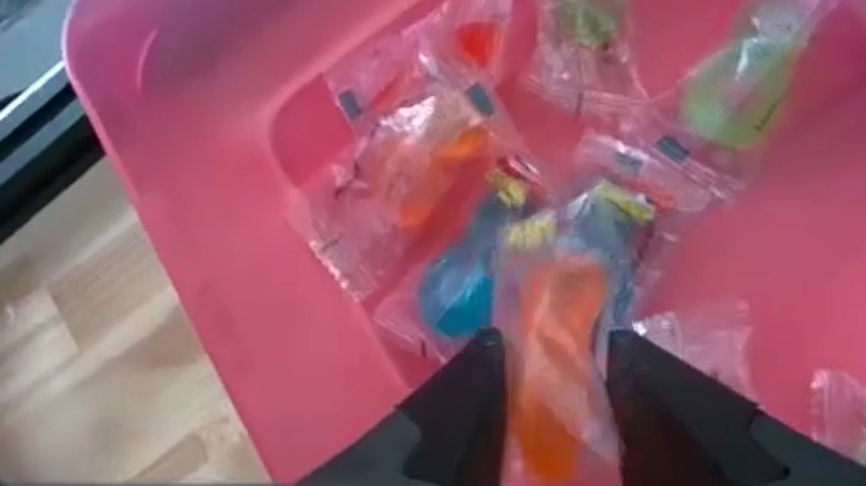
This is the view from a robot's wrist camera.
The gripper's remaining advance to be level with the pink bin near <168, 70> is 0.072 metres.
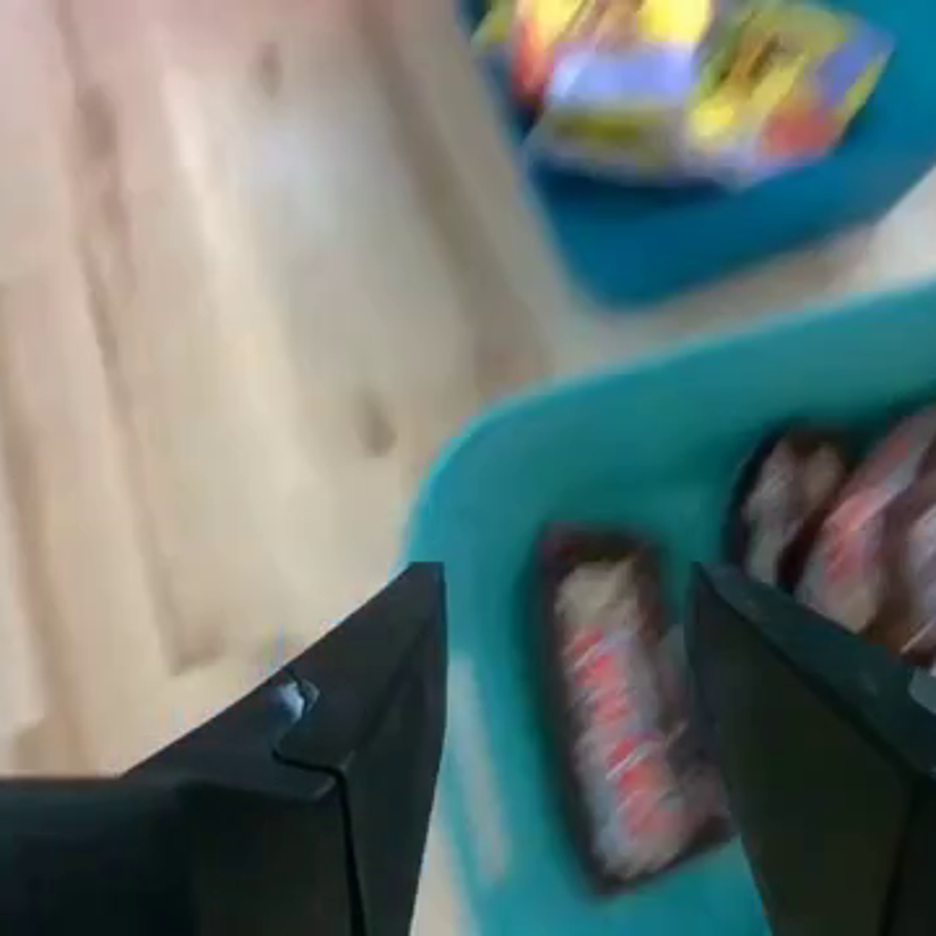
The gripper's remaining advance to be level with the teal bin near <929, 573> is 0.074 metres.
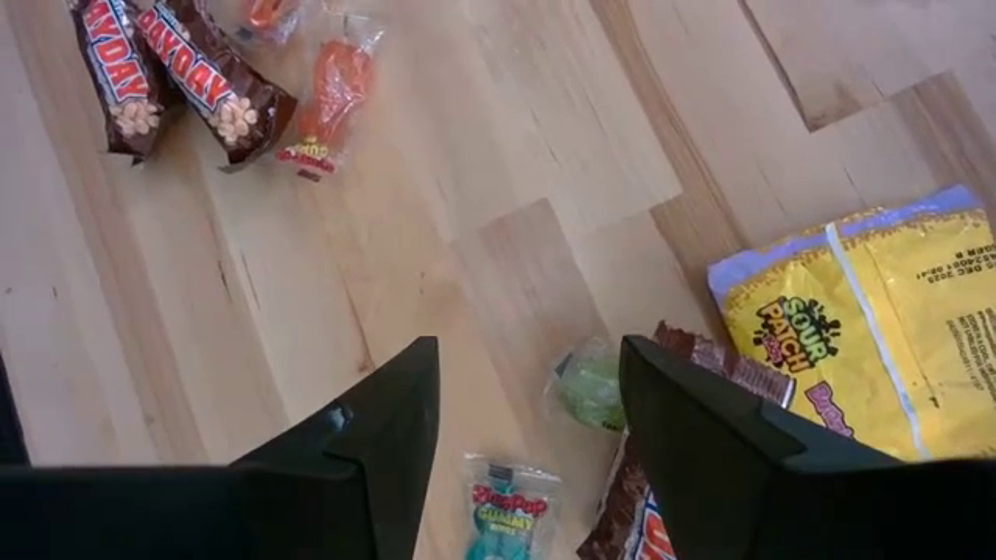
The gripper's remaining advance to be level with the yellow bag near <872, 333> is 0.042 metres.
